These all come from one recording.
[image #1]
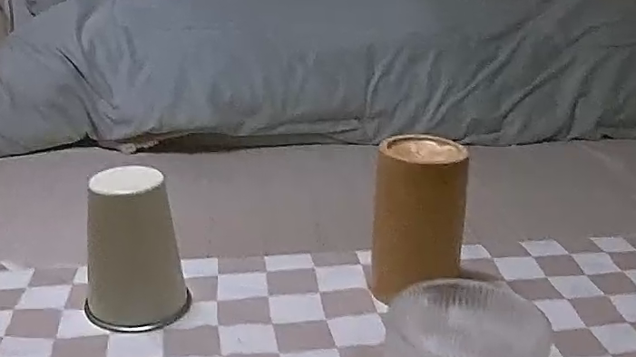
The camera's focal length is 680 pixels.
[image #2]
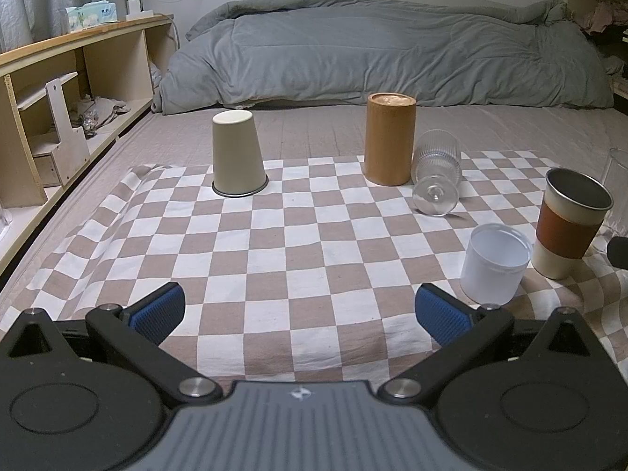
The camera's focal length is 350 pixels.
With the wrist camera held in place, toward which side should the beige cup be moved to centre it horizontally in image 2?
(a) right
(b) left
(b)

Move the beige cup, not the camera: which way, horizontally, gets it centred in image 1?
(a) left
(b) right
(b)

